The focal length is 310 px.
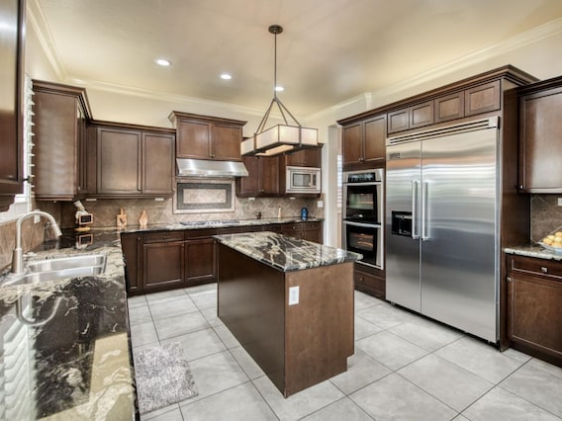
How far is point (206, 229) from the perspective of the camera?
4.65m

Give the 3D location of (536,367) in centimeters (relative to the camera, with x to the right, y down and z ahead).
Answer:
(209, 128, 245)

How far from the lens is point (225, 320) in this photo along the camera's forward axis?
3.29 metres

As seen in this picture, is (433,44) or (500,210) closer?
(500,210)

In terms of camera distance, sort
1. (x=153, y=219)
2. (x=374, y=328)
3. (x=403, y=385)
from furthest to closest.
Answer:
1. (x=153, y=219)
2. (x=374, y=328)
3. (x=403, y=385)

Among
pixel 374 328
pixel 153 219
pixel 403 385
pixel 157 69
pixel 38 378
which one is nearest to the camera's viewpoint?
pixel 38 378

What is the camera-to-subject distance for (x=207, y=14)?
2.82m

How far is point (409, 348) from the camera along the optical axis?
2784 mm

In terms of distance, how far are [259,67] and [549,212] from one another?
355 cm

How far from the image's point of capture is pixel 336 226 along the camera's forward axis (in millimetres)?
5812

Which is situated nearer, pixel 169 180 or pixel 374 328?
pixel 374 328

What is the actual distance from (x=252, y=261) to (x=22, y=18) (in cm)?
198

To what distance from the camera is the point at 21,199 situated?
2.54 m

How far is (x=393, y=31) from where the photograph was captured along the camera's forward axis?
3.05 meters

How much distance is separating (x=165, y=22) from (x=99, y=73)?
71.0 inches

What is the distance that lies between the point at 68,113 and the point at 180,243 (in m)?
2.10

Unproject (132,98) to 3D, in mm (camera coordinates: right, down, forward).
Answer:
(-2236, -1691, 4776)

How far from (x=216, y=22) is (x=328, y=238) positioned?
4040mm

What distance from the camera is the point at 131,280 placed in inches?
166

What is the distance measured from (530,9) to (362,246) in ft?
9.60

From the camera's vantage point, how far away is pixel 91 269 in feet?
7.95

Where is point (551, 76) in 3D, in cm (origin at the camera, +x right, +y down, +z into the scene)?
(265, -131, 293)

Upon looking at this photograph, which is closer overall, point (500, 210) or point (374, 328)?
point (500, 210)
